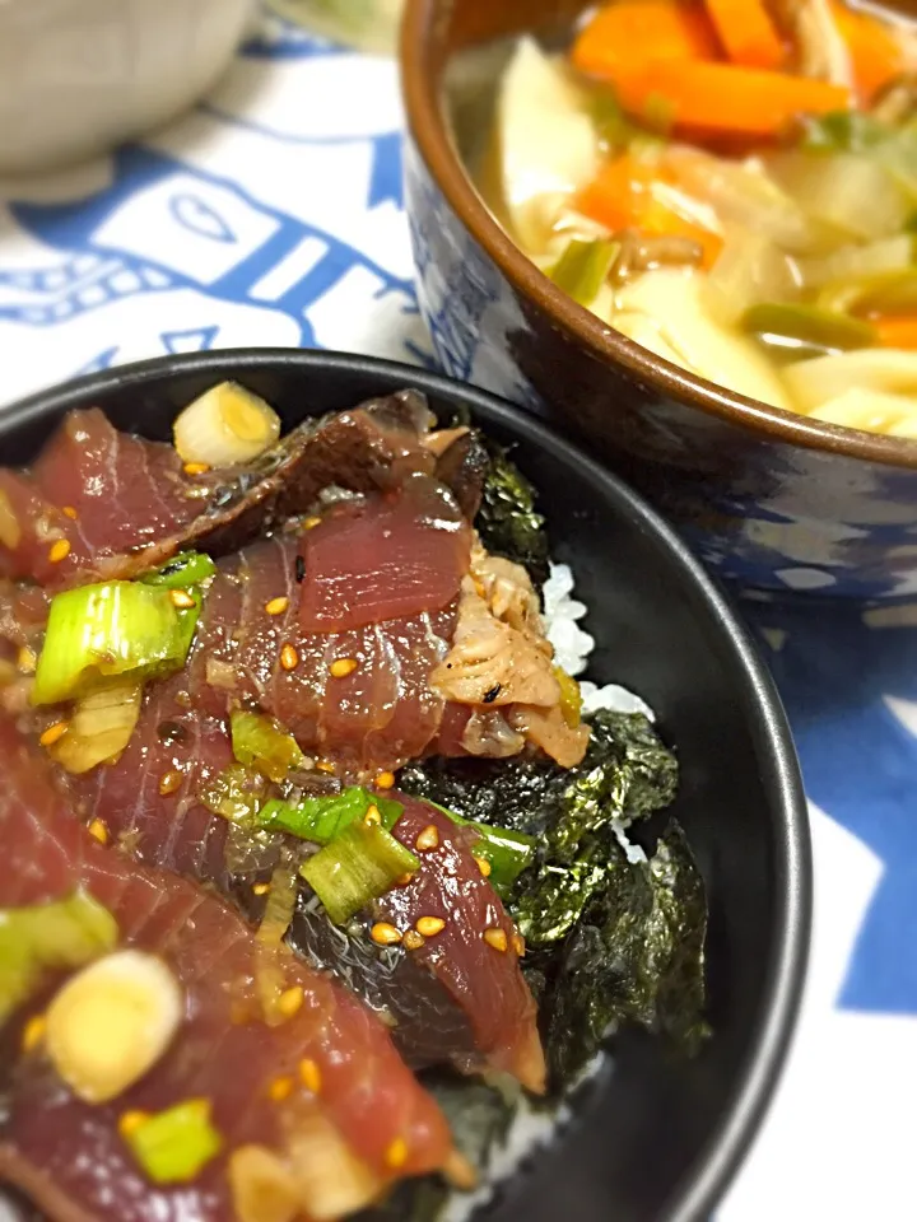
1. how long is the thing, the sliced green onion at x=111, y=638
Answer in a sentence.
Measured along its longest side, the sliced green onion at x=111, y=638 is about 23 mm.
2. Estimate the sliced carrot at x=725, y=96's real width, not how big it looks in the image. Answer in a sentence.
Width-wise, the sliced carrot at x=725, y=96 comes in at 12 mm.
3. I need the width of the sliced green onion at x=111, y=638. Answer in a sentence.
From the image, the width of the sliced green onion at x=111, y=638 is estimated at 14 mm.
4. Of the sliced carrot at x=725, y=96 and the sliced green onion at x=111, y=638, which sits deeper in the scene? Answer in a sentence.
Of the sliced carrot at x=725, y=96 and the sliced green onion at x=111, y=638, the camera is farther from the sliced carrot.
